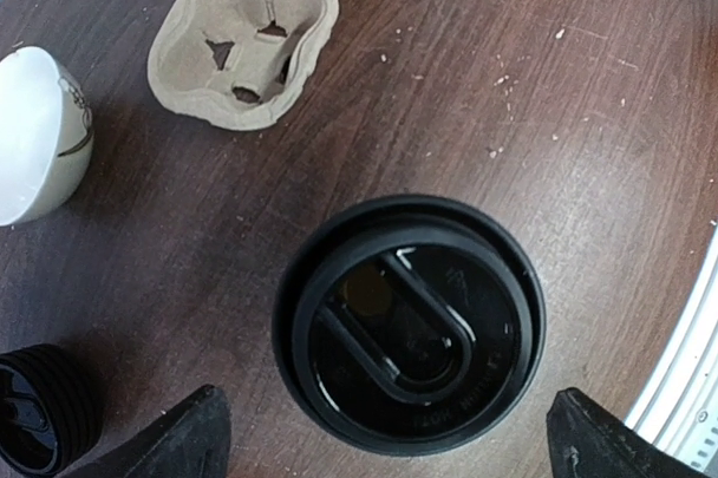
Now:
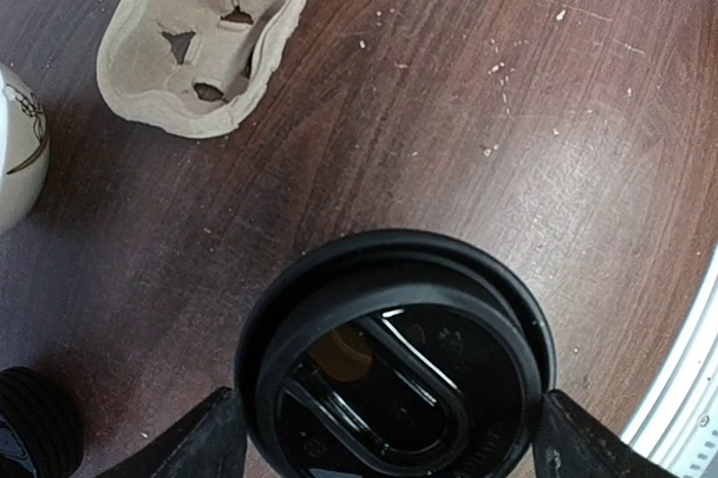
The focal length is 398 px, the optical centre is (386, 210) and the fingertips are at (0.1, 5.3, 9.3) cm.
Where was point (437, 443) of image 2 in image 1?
[445, 372]
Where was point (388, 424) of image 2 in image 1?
[403, 355]
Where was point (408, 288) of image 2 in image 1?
[420, 230]
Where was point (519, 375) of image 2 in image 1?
[513, 313]
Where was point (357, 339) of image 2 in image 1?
[379, 279]
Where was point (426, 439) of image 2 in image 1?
[436, 369]
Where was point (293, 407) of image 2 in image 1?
[324, 336]
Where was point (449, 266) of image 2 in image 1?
[456, 226]
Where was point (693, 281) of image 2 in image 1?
[688, 277]
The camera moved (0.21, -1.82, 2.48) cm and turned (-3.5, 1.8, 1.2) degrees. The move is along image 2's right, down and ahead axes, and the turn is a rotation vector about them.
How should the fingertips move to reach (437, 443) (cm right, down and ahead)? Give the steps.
Match in image 1: (445, 372)
Lens distortion: too large to triangulate
Depth by eye ≈ 8.9 cm
Right of the camera ≈ 1.3 cm
Down from the camera ≈ 5.9 cm
From the fingertips = (right, down, depth) - fingertips = (1.3, 5.9, 8.9) - (0.1, 5.3, 9.3) = (1.2, 0.6, -0.4) cm
Between the fingers? yes
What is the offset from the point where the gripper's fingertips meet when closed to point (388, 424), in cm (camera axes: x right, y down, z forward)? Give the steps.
Match in image 1: (403, 355)
Lens distortion: too large to triangulate
Depth by eye ≈ 9.0 cm
Right of the camera ≈ 0.0 cm
Down from the camera ≈ 5.4 cm
From the fingertips = (right, down, depth) - fingertips = (0.0, 5.4, 9.0) - (0.1, 5.3, 9.3) = (-0.1, 0.1, -0.3) cm
Between the fingers? yes
